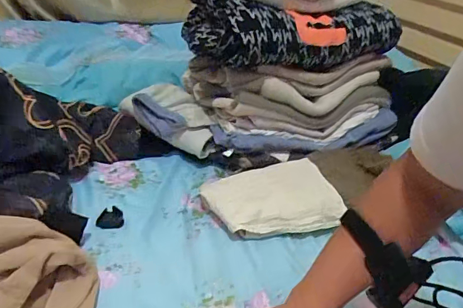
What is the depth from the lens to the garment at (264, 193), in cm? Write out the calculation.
Edge pixels: (214, 214), (336, 189)
Real span across the view ≈ 20.7 cm
Apparent span = √((336 − 214)² + (214 − 189)²) = 125 px
Focal length ≈ 410 px
Distance from the camera = focal length × real span / apparent span = 410 × 20.7 / 125 = 67.9 cm
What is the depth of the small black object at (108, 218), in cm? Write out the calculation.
Edge pixels: (95, 220), (124, 220)
Real span across the view ≈ 4.5 cm
Apparent span = 124 − 95 = 29 px
Distance from the camera = focal length × real span / apparent span = 410 × 4.5 / 29 = 63.6 cm
